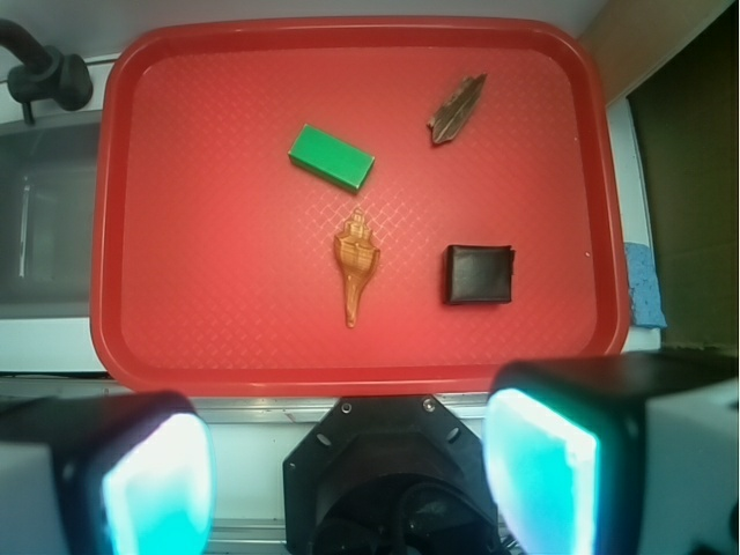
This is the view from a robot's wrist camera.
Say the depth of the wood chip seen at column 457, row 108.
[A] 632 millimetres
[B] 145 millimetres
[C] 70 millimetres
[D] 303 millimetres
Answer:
D
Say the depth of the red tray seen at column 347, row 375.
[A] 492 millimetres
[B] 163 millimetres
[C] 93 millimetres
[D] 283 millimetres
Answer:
D
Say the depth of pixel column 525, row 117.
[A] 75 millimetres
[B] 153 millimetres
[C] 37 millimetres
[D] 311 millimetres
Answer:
D
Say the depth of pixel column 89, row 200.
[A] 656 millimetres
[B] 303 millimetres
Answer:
B
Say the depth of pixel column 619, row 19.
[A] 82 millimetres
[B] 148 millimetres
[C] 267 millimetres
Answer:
C
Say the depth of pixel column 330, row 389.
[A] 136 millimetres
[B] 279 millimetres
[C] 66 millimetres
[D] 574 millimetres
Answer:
B
